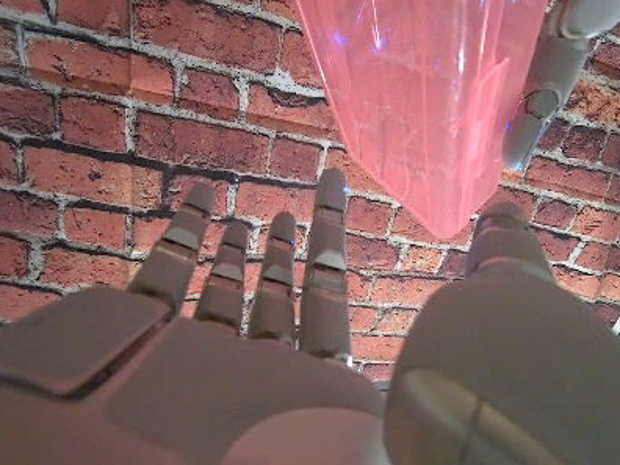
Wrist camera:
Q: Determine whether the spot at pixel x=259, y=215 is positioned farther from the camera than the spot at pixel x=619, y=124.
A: No.
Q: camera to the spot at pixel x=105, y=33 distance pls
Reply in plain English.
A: Relative to the camera, the spot at pixel x=105, y=33 sits at a depth of 473 mm.
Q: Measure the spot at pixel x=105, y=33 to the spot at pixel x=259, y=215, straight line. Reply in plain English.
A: The Euclidean distance from the spot at pixel x=105, y=33 to the spot at pixel x=259, y=215 measures 294 mm.
